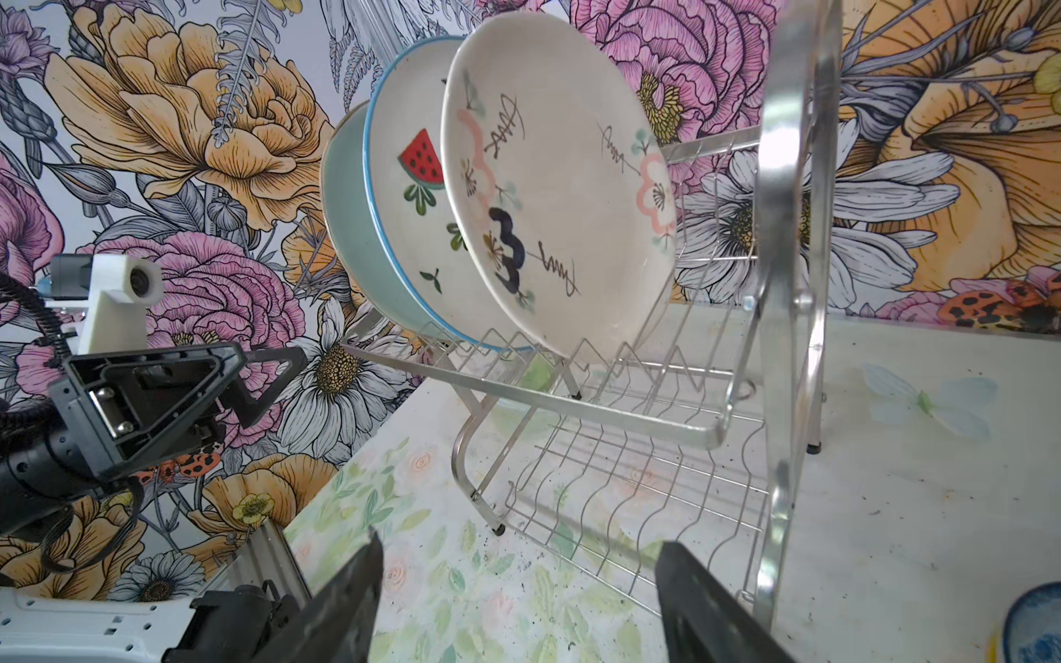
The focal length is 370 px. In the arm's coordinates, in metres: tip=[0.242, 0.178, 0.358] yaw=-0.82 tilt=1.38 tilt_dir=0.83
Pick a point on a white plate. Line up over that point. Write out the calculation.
White plate: pixel (413, 230)
Spot straight below the gripper: below the image
Gap right in the image ≈ -0.058 m
Gap up in the image ≈ 0.190 m
Image right, in the arm's axes = (cos(yaw), sin(yaw)) = (cos(-0.82), sin(-0.82)) = (0.682, -0.731)
Image up, in the arm's axes = (-sin(yaw), cos(yaw)) = (0.731, 0.682)
Move = gap right · image right + gap up · image up = -0.058 · (0.682, -0.731) + 0.190 · (0.731, 0.682) = (0.099, 0.172) m
New position = tip + move = (0.242, 0.178) + (0.099, 0.172) = (0.341, 0.350) m
Length of the move = √(0.099² + 0.172²) = 0.198 m
Lined up already (within 0.02 m)? 0.198 ≥ 0.02, so no
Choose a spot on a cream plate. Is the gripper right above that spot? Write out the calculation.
Cream plate: pixel (562, 189)
Spot straight below the gripper: below the image
Gap right in the image ≈ 0.038 m
Gap up in the image ≈ 0.208 m
Image right, in the arm's axes = (cos(yaw), sin(yaw)) = (cos(-0.82), sin(-0.82)) = (0.682, -0.731)
Image up, in the arm's axes = (-sin(yaw), cos(yaw)) = (0.731, 0.682)
Move = gap right · image right + gap up · image up = 0.038 · (0.682, -0.731) + 0.208 · (0.731, 0.682) = (0.178, 0.114) m
New position = tip + move = (0.242, 0.178) + (0.178, 0.114) = (0.420, 0.292) m
Length of the move = √(0.178² + 0.114²) = 0.211 m
Lined up (within 0.02 m)? 0.211 ≥ 0.02, so no
